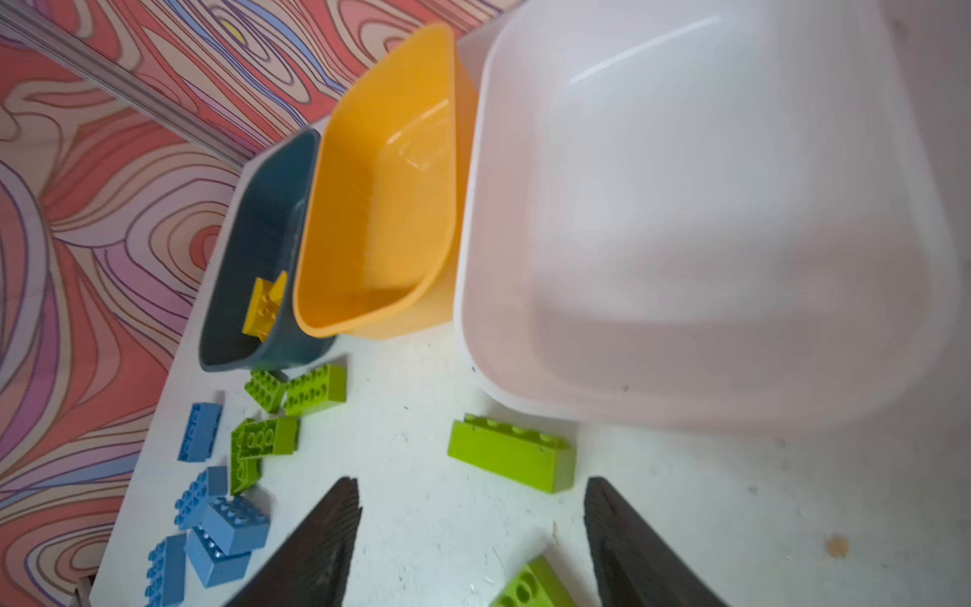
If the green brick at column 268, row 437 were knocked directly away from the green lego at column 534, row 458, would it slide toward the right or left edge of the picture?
Left.
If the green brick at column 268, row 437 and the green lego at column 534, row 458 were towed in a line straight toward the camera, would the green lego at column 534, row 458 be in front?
Yes.
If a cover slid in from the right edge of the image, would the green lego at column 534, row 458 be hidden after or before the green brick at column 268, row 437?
Before.
